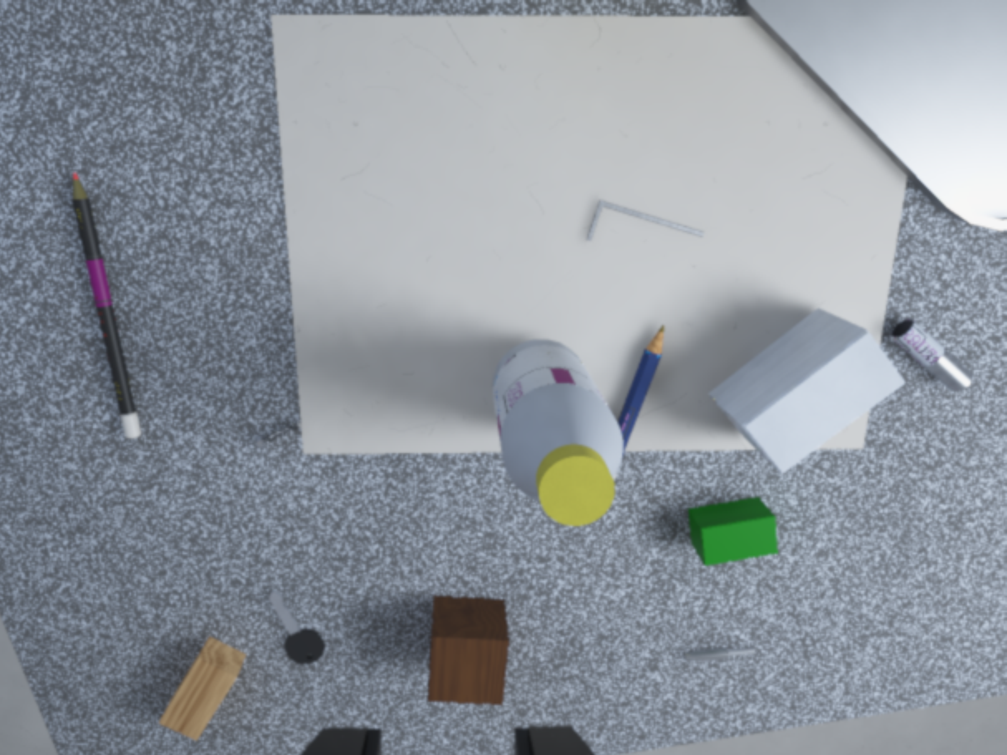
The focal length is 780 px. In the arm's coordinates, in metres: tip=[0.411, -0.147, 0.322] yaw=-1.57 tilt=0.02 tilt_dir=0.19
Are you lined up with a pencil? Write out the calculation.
Pencil: pixel (639, 387)
Spot straight below the gripper: (453, 321)
Offset right in the picture ≈ 0.104 m
Offset up in the picture ≈ -0.034 m
Picture right, in the arm's axes = (cos(yaw), sin(yaw)) = (cos(-1.57), sin(-1.57)) = (0.001, -1.000)
Picture up, in the arm's axes = (-sin(yaw), cos(yaw)) = (1.000, 0.001)
Move = offset right * picture right + offset up * picture up = 0.104 * (0.001, -1.000) + (-0.034) * (1.000, 0.001) = (-0.034, -0.104) m
New position = tip + move = (0.411, -0.147) + (-0.034, -0.104) = (0.377, -0.251) m
Length of the move = sqrt((-0.034)^2 + (-0.104)^2) = 0.109 m
Lined up (within 0.02 m)? 0.109 >= 0.02, so no
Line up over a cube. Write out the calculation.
Cube: pixel (468, 651)
Spot straight below the gripper: (453, 321)
Offset right in the picture ≈ 0.011 m
Offset up in the picture ≈ -0.182 m
Picture right, in the arm's axes = (cos(yaw), sin(yaw)) = (cos(-1.57), sin(-1.57)) = (0.001, -1.000)
Picture up, in the arm's axes = (-sin(yaw), cos(yaw)) = (1.000, 0.001)
Move = offset right * picture right + offset up * picture up = 0.011 * (0.001, -1.000) + (-0.182) * (1.000, 0.001) = (-0.182, -0.011) m
New position = tip + move = (0.411, -0.147) + (-0.182, -0.011) = (0.229, -0.158) m
Length of the move = sqrt((-0.182)^2 + (-0.011)^2) = 0.182 m
Lined up already (within 0.02 m)? 0.182 >= 0.02, so no
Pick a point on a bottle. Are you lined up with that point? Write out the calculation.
Bottle: pixel (556, 432)
Spot straight below the gripper: (453, 321)
Offset right in the picture ≈ 0.043 m
Offset up in the picture ≈ -0.020 m
Picture right, in the arm's axes = (cos(yaw), sin(yaw)) = (cos(-1.57), sin(-1.57)) = (0.001, -1.000)
Picture up, in the arm's axes = (-sin(yaw), cos(yaw)) = (1.000, 0.001)
Move = offset right * picture right + offset up * picture up = 0.043 * (0.001, -1.000) + (-0.020) * (1.000, 0.001) = (-0.020, -0.043) m
New position = tip + move = (0.411, -0.147) + (-0.020, -0.043) = (0.391, -0.190) m
Length of the move = sqrt((-0.020)^2 + (-0.043)^2) = 0.047 m
Lined up (within 0.02 m)? 0.047 >= 0.02, so no
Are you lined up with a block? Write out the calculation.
Block: pixel (807, 387)
Spot straight below the gripper: (453, 321)
Offset right in the picture ≈ 0.176 m
Offset up in the picture ≈ -0.018 m
Picture right, in the arm's axes = (cos(yaw), sin(yaw)) = (cos(-1.57), sin(-1.57)) = (0.001, -1.000)
Picture up, in the arm's axes = (-sin(yaw), cos(yaw)) = (1.000, 0.001)
Move = offset right * picture right + offset up * picture up = 0.176 * (0.001, -1.000) + (-0.018) * (1.000, 0.001) = (-0.018, -0.176) m
New position = tip + move = (0.411, -0.147) + (-0.018, -0.176) = (0.393, -0.323) m
Length of the move = sqrt((-0.018)^2 + (-0.176)^2) = 0.177 m
Lined up (within 0.02 m)? 0.177 >= 0.02, so no
